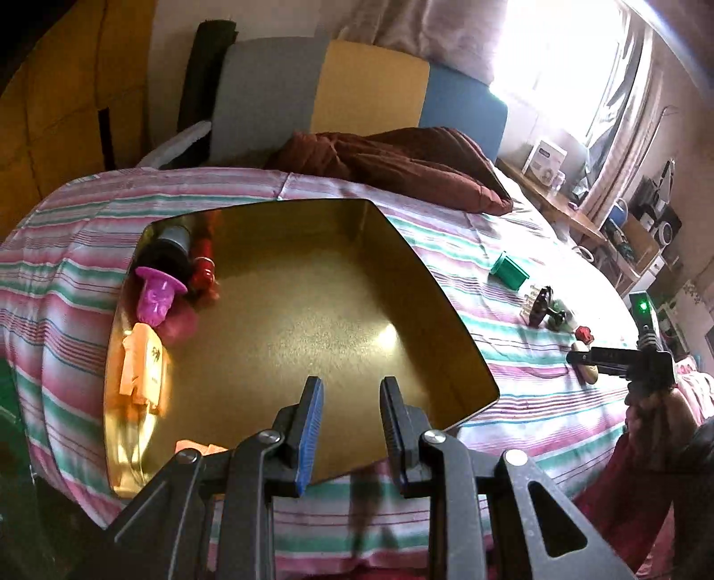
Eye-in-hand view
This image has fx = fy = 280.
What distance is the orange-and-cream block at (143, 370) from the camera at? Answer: 15.8 cm.
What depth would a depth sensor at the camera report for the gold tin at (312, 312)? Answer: 26.7 cm.
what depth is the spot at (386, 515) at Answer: 16.0 cm.
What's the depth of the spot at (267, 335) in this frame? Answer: 24.1 cm.
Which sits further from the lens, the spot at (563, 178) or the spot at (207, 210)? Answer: The spot at (563, 178).
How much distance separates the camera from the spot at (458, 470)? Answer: 6.0 cm.
